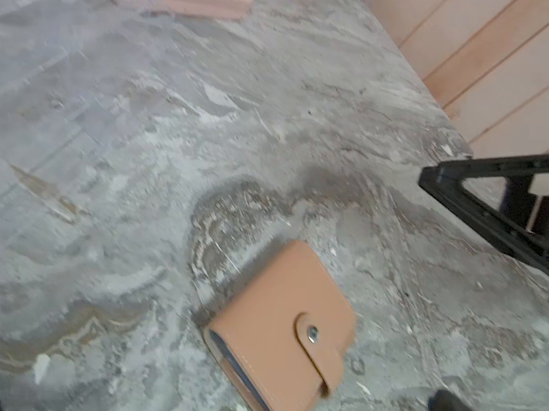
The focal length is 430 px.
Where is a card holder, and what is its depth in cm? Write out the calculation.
Location: (282, 334)
Edge pixels: (241, 292), (336, 387)
Size in pixels = sqrt((336 - 241)^2 + (387 - 292)^2) = 134 px
True size ≈ 8.1 cm
Distance from the camera = focal length * true size / size in pixels = 430 * 8.1 / 134 = 26.0 cm
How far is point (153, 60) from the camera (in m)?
0.369
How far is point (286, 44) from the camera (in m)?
0.498
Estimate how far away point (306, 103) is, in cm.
45.2
